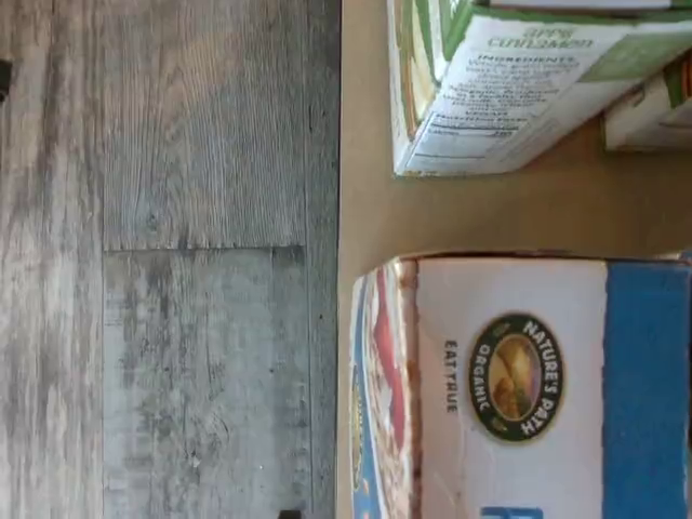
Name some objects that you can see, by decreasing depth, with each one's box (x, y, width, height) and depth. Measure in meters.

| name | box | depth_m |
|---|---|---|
| green and white box | [604, 54, 88, 96] | 0.284 |
| green and white box | [388, 0, 304, 176] | 0.195 |
| white and blue cereal box | [349, 255, 342, 264] | 0.145 |

